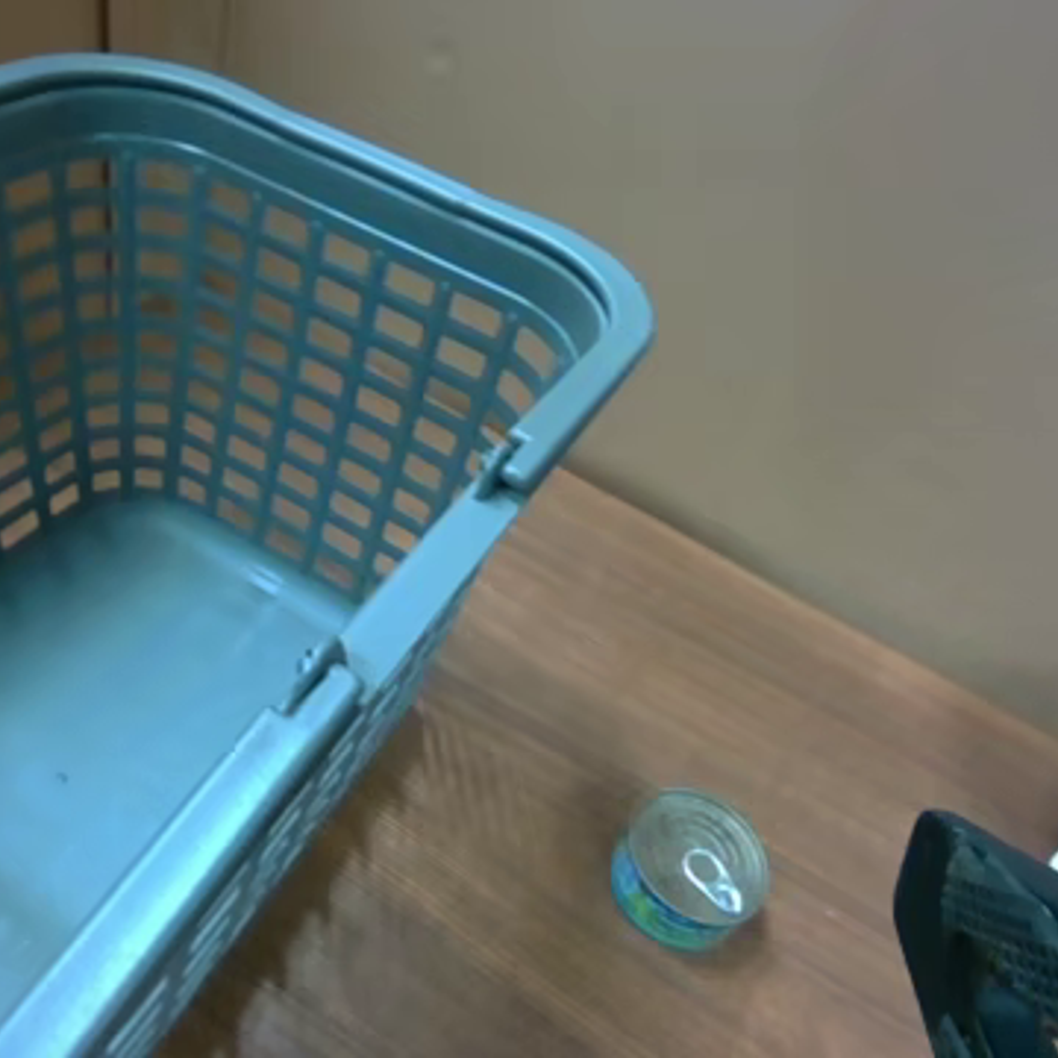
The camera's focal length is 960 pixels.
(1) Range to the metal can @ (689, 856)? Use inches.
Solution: approx. 19.3in
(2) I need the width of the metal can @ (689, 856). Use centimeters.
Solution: approx. 7.5cm
